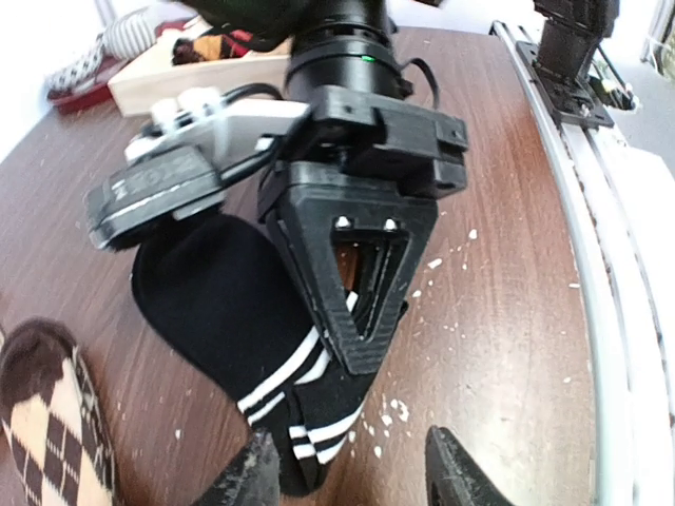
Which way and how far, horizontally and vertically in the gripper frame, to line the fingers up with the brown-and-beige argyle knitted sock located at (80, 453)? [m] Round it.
The in-plane displacement from the gripper axis to the brown-and-beige argyle knitted sock located at (80, 453) amounts to 0.14m to the left and 0.06m down.

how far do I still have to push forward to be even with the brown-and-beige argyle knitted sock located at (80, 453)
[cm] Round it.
In the gripper's forward direction, the gap from the tips to the brown-and-beige argyle knitted sock located at (80, 453) measures 1cm.

